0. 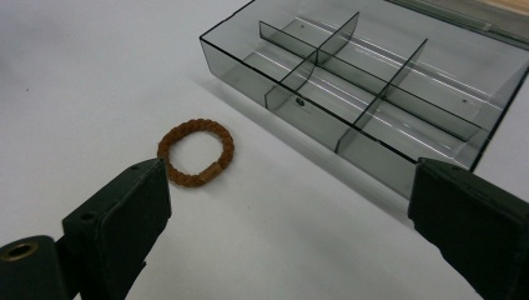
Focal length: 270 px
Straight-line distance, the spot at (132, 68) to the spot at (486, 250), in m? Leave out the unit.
0.270
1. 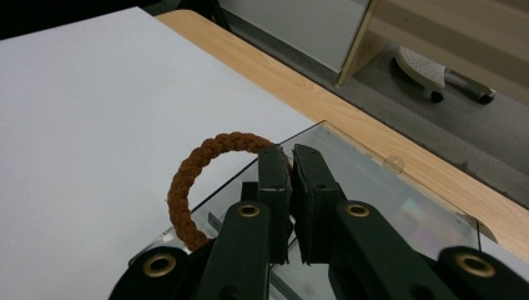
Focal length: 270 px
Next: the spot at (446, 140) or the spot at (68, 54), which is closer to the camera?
spot at (68, 54)
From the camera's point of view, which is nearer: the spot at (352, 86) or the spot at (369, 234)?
spot at (369, 234)
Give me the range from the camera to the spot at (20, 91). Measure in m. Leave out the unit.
0.285
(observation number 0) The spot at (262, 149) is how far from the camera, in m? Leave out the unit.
0.193
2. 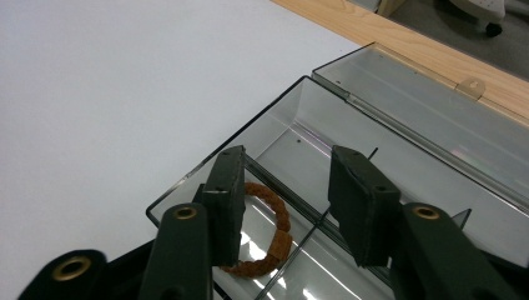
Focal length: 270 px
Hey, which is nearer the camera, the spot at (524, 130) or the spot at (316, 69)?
spot at (316, 69)
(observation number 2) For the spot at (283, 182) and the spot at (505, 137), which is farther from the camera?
spot at (505, 137)
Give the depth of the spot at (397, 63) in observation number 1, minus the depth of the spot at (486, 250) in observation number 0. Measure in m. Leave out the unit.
1.613
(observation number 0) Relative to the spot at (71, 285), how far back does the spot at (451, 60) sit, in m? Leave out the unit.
0.162
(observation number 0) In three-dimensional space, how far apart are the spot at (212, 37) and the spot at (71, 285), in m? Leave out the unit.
0.179
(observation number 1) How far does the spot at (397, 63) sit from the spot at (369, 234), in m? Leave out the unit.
1.893
